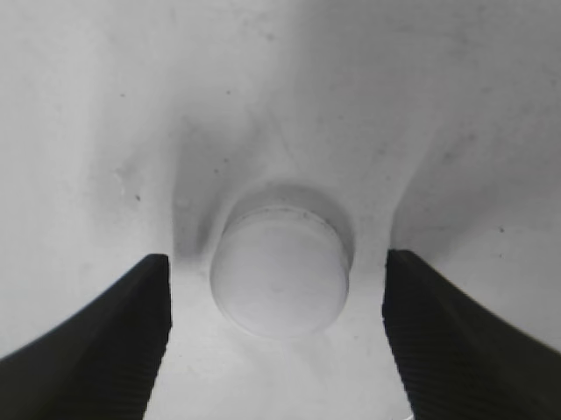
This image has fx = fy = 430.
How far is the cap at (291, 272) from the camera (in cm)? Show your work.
True size ≈ 3.8 cm
Opposite edges: (211, 272), (348, 272)
Apparent size = 348 - 211 = 137 px
Depth = focal length * true size / apparent size = 430 * 3.8 / 137 = 11.9 cm
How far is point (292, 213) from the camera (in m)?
0.116
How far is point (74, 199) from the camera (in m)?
0.125
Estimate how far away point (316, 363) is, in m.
0.137
